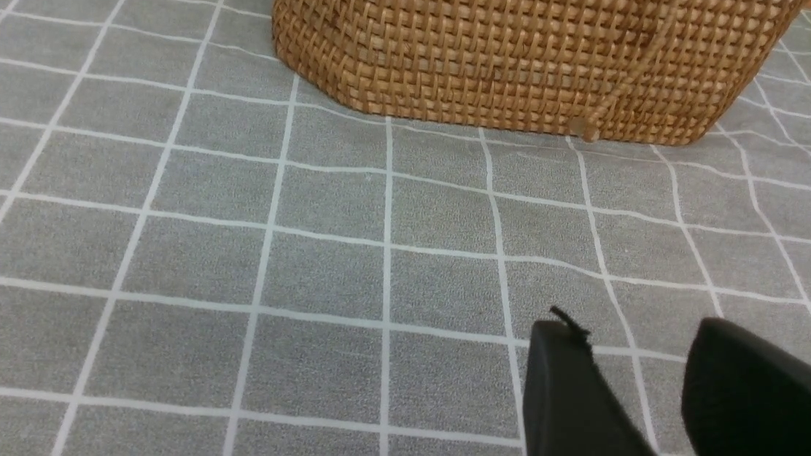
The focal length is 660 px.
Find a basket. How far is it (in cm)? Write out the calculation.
Position in the image: (593, 35)
Edge pixels: (273, 37), (779, 37)
Span in pixels = 779 - 273 = 506 px
Physical span ≈ 24.8 cm
Depth = focal length × physical span / span in pixels = 660 × 24.8 / 506 = 32.3 cm
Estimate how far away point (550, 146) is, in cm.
34.3
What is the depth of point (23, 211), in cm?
25.3
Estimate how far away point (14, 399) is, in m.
0.204
